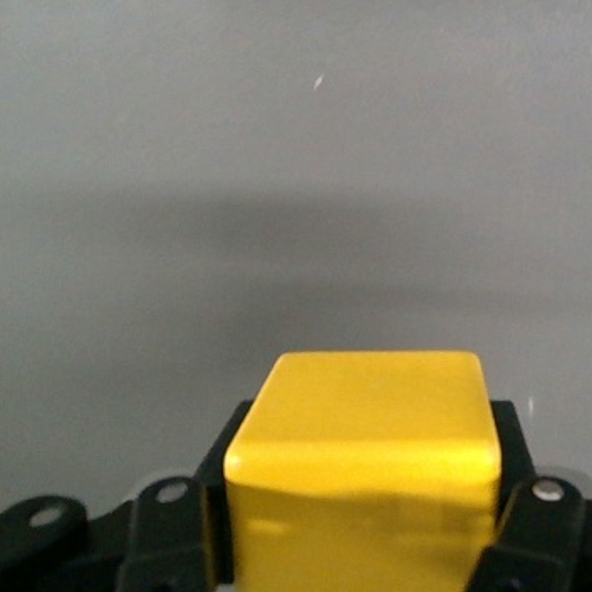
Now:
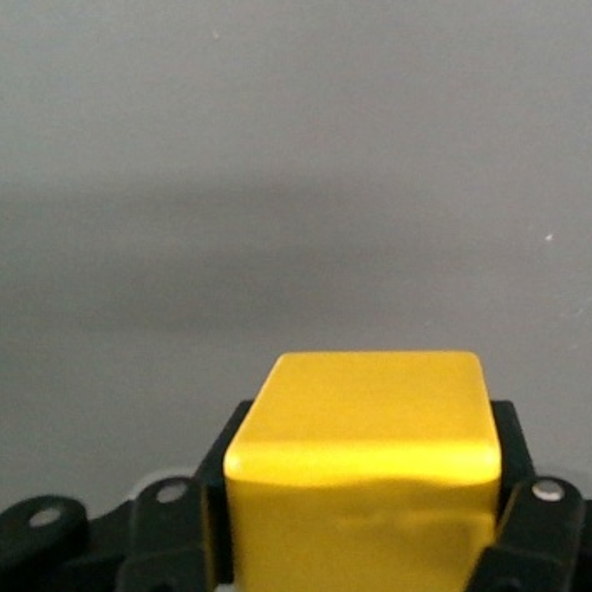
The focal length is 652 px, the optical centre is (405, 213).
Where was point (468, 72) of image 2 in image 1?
[437, 190]
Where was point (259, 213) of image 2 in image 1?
[162, 342]
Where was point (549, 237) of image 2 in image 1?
[531, 405]
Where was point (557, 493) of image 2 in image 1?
on the gripper
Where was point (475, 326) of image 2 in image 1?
hidden
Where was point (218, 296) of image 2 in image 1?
[107, 438]
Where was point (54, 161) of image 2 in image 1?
out of view
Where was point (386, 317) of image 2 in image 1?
hidden
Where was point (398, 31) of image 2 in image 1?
[349, 131]
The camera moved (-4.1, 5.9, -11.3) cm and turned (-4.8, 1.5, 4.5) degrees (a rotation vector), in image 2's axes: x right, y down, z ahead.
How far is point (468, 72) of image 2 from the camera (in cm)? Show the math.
Match in image 1: (437, 190)
Lens distortion: small
With the camera's turn undone = (437, 190) rotated by (4.8, -1.5, -4.5) degrees = (416, 133)
Shift in y = 133 - 72 = 61 px
Pixels from centre = 133 - 213 = -80 px
Depth = (focal length * move down - pixels from centre * move ahead) / shift = (652 * 5.9 - (-80) * (-11.3)) / 61 = (3846.8 - 904) / 61 = 2942.8 / 61 = 48.2 cm
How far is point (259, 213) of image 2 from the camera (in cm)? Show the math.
Match in image 1: (162, 342)
Lens distortion: small
With the camera's turn undone = (162, 342) rotated by (4.8, -1.5, -4.5) degrees = (155, 306)
Shift in x = 155 - 259 = -104 px
Pixels from centre = 155 - 405 = -250 px
Depth = (focal length * move right - pixels from centre * move ahead) / shift = (652 * (-4.1) - (-250) * (-11.3)) / (-104) = (-2673.2 - 2825) / (-104) = -5498.2 / (-104) = 52.9 cm
